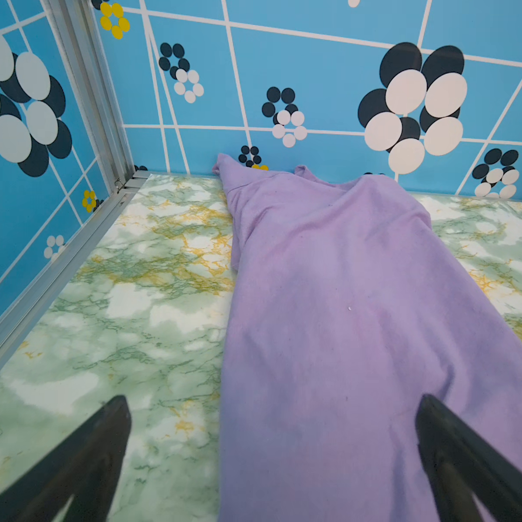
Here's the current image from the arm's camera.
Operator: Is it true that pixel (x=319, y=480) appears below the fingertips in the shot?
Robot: Yes.
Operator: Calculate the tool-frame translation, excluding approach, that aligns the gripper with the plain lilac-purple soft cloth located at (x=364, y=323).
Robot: The alignment correction needed for the plain lilac-purple soft cloth located at (x=364, y=323) in the tool frame is 8.6 cm right and 8.6 cm down.
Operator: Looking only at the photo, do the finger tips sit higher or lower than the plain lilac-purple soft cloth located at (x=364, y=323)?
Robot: The finger tips are lower in the photo.
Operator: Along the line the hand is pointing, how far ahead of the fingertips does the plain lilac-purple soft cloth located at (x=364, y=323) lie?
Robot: In the pointing direction, the distance still to close between the jaws and the plain lilac-purple soft cloth located at (x=364, y=323) is 13.8 cm.
